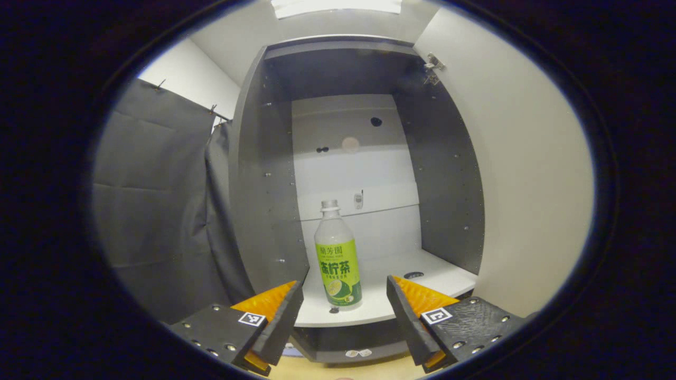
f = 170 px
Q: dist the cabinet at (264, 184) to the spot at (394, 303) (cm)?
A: Approx. 26.0 cm
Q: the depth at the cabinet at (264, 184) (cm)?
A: Approx. 26.2 cm
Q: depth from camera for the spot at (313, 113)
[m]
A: Approx. 0.496 m
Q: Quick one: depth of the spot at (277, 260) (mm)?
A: Approx. 254 mm
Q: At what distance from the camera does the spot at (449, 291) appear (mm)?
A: Approx. 205 mm
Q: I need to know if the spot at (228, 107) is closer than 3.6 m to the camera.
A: Yes
